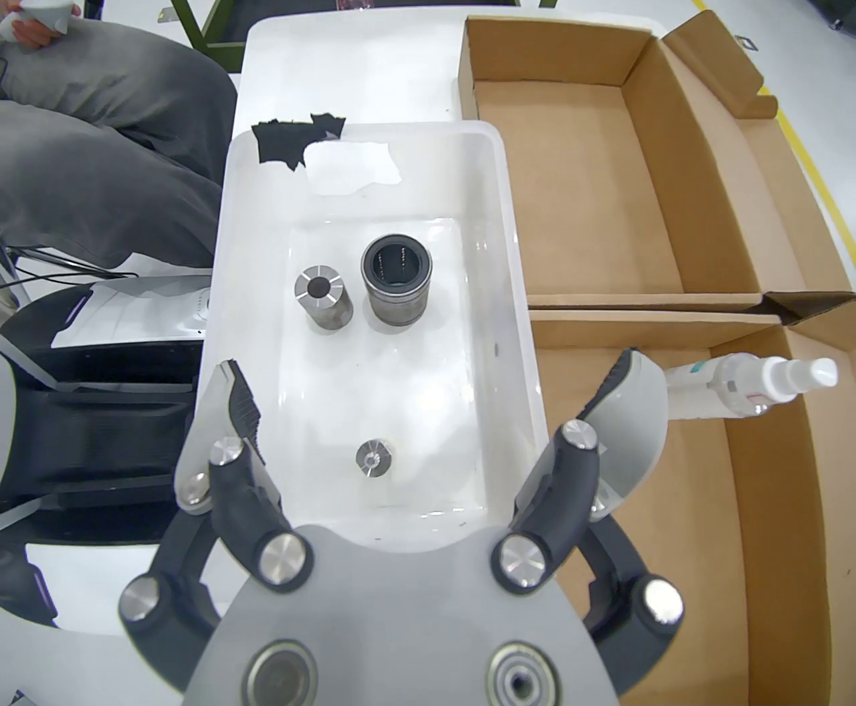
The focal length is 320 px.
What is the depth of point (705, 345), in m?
0.280
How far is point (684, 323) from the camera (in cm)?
22.9
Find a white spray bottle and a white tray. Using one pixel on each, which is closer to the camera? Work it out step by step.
White spray bottle: pixel (736, 383), depth ≈ 18.0 cm
White tray: pixel (374, 153), depth ≈ 24.6 cm
Compare the depths: 18.0 < 24.6
Answer: white spray bottle
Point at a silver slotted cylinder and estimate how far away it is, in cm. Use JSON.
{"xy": [322, 298], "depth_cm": 24.5}
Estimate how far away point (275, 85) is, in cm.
37.1
